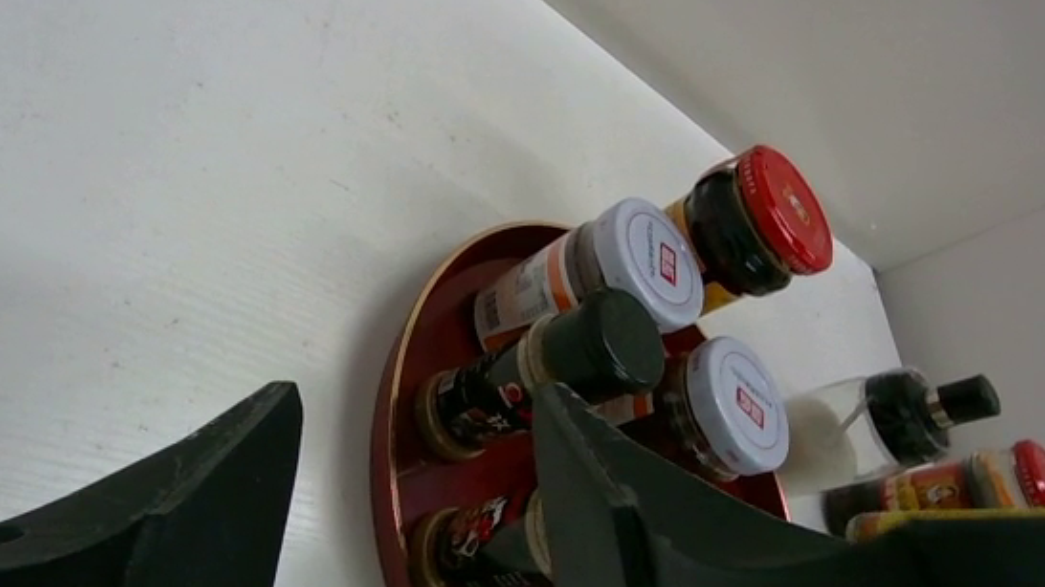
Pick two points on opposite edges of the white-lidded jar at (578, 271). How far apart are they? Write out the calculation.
Physical span ≈ 9.1 cm
Edges: (495, 279), (694, 261)
Span in the image = √((694 - 495)² + (279 - 261)²) = 200 px
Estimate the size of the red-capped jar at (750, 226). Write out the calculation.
Physical span ≈ 6.4 cm
Edges: (727, 160), (774, 292)
Span in the image = √((774 - 727)² + (292 - 160)²) = 140 px
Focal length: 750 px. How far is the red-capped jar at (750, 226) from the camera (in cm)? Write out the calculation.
Depth = focal length × physical span / span in the image = 750 × 6.4 / 140 = 34.3 cm
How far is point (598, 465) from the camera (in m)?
0.099
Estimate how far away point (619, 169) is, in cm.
54.5
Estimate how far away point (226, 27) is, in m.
0.348
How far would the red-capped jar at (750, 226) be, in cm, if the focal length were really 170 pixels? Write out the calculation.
Depth = focal length × physical span / span in the image = 170 × 6.4 / 140 = 7.8 cm
